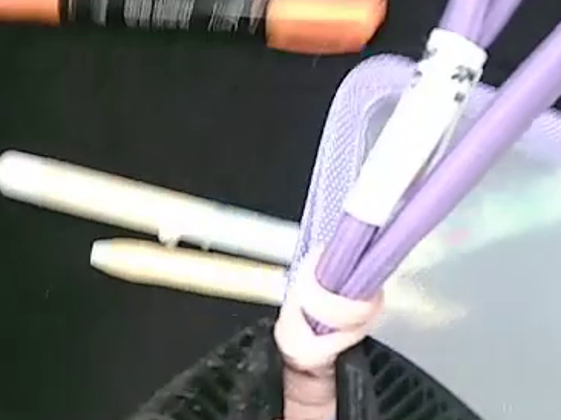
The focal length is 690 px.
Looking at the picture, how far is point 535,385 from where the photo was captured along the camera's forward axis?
11.38 inches

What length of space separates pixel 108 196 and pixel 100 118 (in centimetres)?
3.2

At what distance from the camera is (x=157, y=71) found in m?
0.298

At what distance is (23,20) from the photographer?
29.9 centimetres

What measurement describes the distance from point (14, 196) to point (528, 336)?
0.735 feet

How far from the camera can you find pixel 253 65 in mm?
298

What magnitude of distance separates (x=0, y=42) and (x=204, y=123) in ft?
0.284

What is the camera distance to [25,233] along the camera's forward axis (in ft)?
0.987

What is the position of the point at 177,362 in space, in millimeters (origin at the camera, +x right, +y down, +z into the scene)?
(-44, 65, 299)

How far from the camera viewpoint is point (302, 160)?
29.6 cm

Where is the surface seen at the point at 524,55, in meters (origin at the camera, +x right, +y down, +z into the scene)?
(0.106, -0.067, 0.298)

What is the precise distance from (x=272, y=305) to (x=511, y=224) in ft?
0.362

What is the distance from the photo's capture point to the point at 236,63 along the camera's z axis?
29.8 cm

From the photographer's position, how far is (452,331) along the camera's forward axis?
287 mm

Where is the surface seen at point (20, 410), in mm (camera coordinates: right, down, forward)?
(-109, 84, 301)

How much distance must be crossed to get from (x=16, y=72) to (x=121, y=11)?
50 mm

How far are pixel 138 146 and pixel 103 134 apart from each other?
0.015m

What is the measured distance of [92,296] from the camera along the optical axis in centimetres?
30.0
